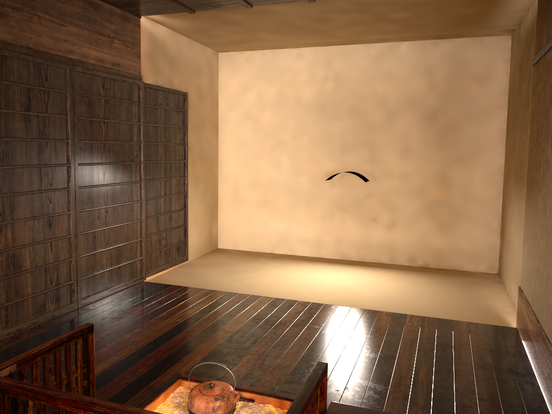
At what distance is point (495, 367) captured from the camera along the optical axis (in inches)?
119

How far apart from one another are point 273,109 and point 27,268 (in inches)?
142

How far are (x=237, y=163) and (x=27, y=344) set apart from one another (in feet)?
11.9

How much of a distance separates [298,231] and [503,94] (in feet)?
9.43

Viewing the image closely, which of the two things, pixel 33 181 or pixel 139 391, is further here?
pixel 33 181

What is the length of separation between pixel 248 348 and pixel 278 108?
361 cm

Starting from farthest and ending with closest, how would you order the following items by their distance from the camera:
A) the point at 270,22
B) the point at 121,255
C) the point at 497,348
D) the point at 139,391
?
the point at 270,22 → the point at 121,255 → the point at 497,348 → the point at 139,391

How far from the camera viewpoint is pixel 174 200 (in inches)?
215

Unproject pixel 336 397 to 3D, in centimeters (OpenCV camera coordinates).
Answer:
(33, 112, 263)

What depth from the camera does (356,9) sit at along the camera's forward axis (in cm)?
441

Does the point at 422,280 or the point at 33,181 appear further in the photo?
the point at 422,280

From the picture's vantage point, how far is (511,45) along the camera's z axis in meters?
5.19

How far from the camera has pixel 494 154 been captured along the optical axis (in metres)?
5.33

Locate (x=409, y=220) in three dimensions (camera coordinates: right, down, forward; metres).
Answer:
(1.59, 0.32, 5.70)

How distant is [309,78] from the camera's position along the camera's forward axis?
5.97 metres

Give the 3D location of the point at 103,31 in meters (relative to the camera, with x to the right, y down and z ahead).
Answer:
(-1.49, -1.40, 4.13)

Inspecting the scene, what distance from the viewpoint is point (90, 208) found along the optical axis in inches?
161

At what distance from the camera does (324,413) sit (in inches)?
75.0

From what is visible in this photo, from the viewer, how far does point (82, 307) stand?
403 centimetres

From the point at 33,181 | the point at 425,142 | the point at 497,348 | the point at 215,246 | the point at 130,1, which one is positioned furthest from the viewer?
the point at 215,246

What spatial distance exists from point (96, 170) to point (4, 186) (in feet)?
3.04

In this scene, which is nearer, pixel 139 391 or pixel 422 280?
pixel 139 391

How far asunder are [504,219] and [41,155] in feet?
14.8
